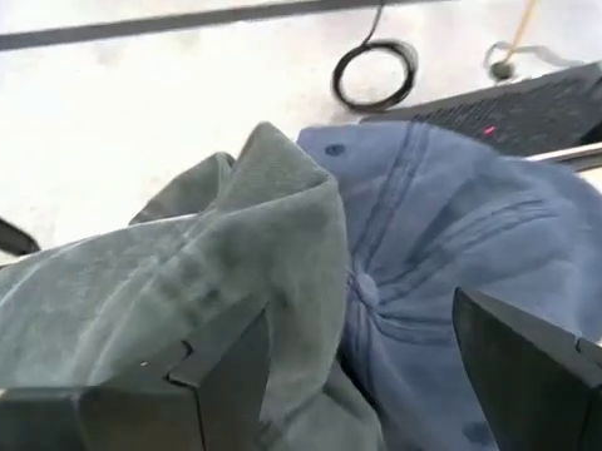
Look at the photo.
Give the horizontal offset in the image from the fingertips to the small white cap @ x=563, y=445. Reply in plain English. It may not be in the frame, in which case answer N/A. N/A
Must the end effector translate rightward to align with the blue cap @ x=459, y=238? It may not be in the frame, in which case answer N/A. Yes.
